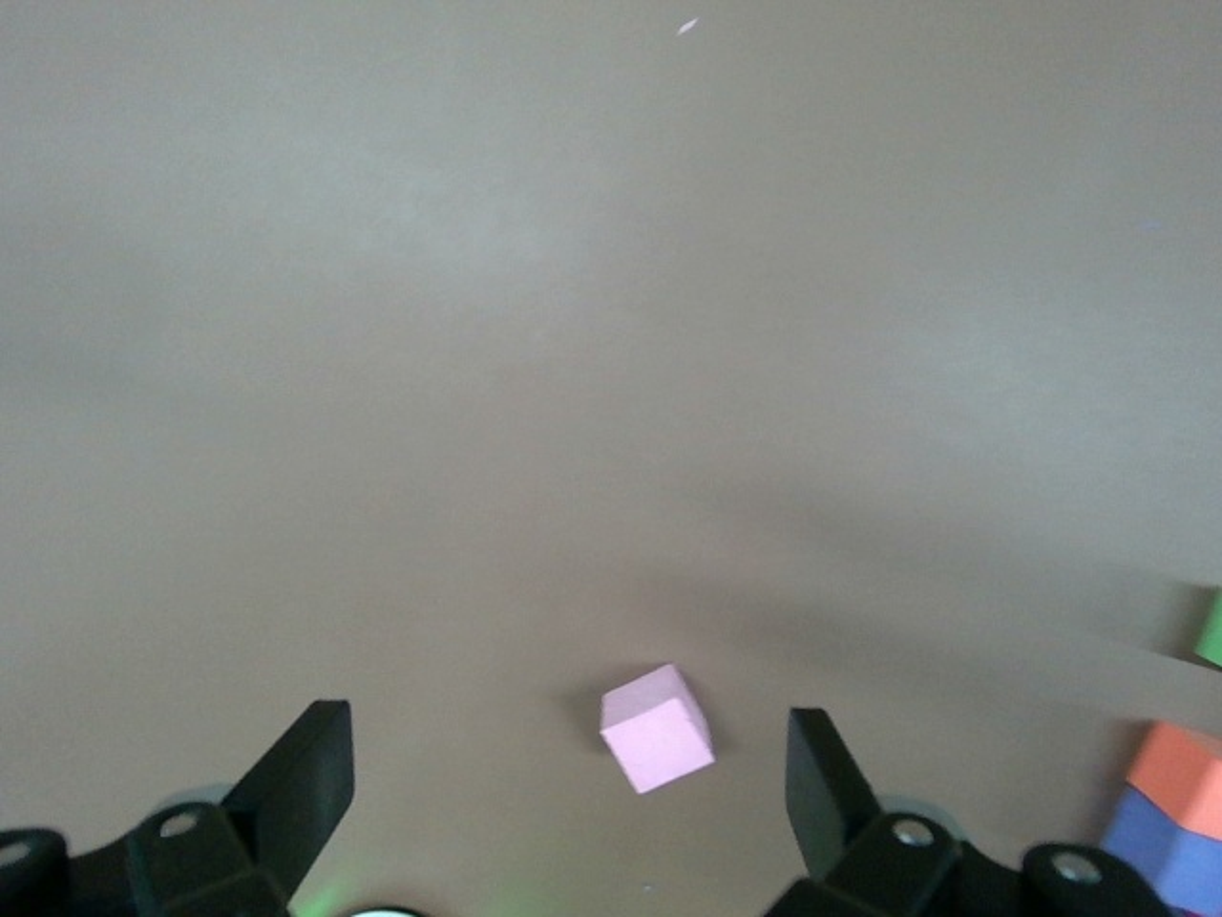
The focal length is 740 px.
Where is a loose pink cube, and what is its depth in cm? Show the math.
Pixel: (659, 726)
Endpoints: (630, 681), (679, 778)
Size in the image = √((679 - 630)² + (778 - 681)²) = 109 px
Actual size ≈ 8.2 cm
Depth = focal length × actual size / size in the image = 740 × 8.2 / 109 = 55.7 cm
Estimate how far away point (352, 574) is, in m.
0.59
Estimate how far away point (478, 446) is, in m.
0.57
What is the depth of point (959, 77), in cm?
52.2
